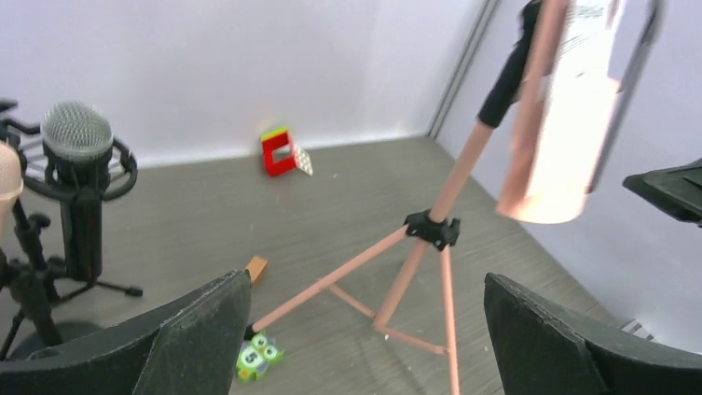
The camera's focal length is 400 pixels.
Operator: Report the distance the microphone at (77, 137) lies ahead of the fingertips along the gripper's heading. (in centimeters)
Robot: About 19.6cm.
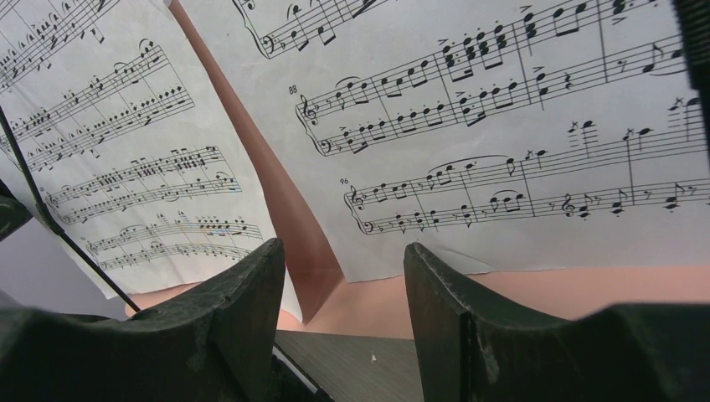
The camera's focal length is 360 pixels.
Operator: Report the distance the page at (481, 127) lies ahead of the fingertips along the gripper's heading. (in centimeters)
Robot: About 0.7cm.
